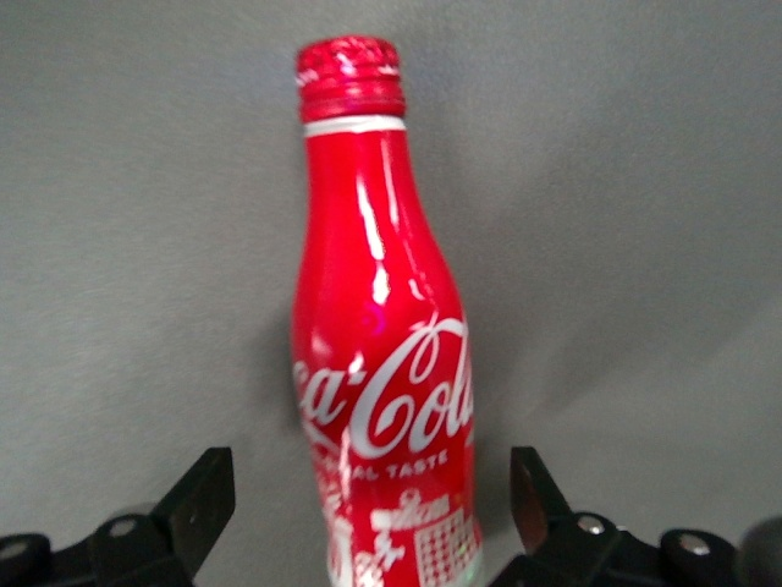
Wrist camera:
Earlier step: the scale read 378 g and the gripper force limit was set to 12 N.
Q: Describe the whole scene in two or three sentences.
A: A red Coca-Cola bottle with a red cap and white lettering is seen against a plain grey surface. Two black gripper jaws reach in from the lower left and lower right, on either side of the bottle. Soft shadows fall across the grey surface.
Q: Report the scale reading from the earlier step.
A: 378 g
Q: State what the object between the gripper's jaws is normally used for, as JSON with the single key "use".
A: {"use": "holding a soft drink"}
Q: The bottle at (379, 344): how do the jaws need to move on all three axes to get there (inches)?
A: 0.2 inches to the right / 1.8 inches up / 1.4 inches back
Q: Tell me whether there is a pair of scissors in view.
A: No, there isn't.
